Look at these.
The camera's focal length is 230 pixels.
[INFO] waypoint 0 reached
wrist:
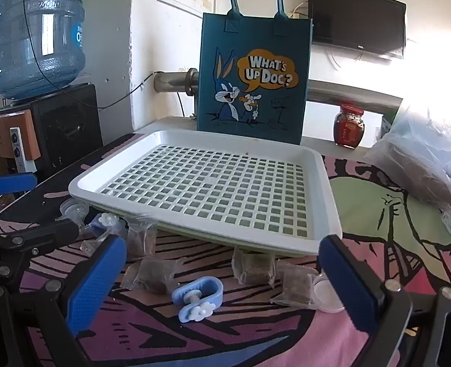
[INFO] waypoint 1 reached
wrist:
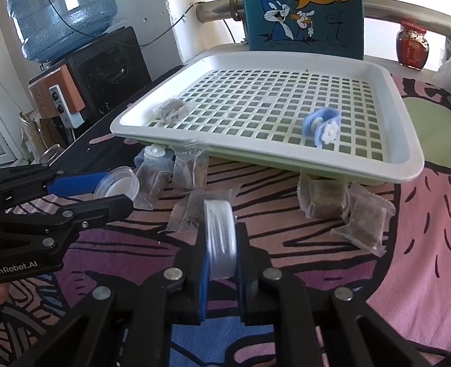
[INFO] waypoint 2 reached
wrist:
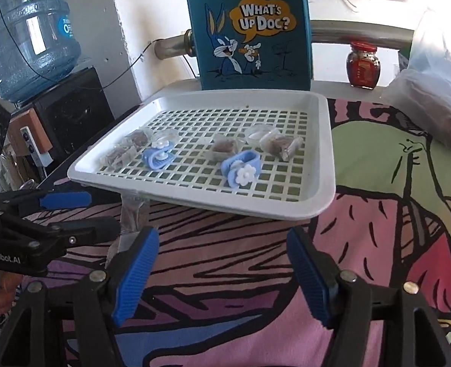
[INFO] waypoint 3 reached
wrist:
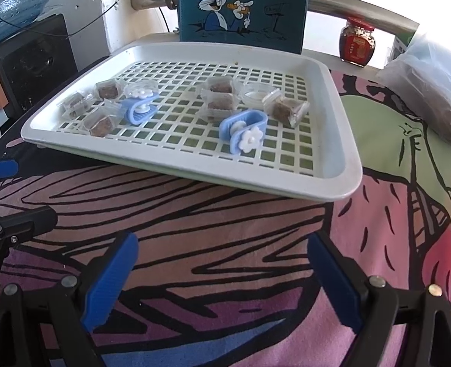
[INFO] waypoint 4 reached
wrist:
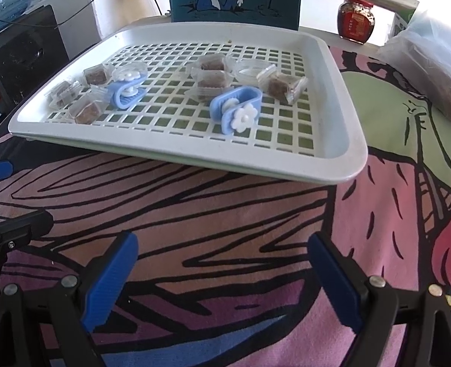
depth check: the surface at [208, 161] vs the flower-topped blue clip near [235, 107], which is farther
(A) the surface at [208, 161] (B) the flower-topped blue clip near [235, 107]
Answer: B
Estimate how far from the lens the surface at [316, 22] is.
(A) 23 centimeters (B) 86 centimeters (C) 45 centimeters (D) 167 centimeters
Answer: B
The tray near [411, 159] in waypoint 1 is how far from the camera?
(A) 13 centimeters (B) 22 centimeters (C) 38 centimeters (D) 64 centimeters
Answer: A
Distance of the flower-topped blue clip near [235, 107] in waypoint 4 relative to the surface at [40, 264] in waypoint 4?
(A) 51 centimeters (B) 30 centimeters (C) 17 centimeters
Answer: C
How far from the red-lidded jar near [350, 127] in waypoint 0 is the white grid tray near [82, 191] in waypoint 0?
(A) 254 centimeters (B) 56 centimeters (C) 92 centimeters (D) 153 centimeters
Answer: B
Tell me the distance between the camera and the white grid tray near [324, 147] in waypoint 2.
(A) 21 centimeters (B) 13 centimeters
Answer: A
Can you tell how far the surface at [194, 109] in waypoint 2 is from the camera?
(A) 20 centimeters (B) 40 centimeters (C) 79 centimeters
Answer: B
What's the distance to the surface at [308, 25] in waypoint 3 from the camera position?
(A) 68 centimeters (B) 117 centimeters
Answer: B
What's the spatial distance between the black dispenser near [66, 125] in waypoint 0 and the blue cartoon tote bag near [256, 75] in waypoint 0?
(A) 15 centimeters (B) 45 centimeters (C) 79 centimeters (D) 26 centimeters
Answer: B
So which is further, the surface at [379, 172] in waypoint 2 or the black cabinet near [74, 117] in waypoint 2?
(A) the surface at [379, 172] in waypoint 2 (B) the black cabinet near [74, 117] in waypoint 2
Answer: B
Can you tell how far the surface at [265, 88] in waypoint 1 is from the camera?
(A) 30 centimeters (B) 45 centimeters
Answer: A
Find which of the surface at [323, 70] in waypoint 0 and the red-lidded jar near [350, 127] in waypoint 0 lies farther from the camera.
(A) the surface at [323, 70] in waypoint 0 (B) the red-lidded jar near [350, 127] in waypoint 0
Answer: A
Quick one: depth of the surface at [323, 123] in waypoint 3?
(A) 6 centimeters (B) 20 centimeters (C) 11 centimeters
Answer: B
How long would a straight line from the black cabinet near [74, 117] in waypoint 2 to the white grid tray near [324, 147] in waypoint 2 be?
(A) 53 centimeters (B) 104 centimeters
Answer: A
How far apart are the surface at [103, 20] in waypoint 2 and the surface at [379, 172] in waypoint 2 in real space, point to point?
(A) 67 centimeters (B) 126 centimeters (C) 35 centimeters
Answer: A
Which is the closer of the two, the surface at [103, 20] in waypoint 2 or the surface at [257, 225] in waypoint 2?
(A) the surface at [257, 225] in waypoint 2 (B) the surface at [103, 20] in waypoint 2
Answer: A
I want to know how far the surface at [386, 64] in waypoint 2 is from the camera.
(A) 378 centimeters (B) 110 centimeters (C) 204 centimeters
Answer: B
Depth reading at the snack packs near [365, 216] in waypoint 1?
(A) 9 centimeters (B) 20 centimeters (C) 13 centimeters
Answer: C
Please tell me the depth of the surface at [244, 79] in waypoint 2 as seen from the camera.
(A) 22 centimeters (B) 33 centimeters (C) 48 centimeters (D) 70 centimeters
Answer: C
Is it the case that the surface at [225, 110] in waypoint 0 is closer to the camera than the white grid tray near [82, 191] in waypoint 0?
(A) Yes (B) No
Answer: B
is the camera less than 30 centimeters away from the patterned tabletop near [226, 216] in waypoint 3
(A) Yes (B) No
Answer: A
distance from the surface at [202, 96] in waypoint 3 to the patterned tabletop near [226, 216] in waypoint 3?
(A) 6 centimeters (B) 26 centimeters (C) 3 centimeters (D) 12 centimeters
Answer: D
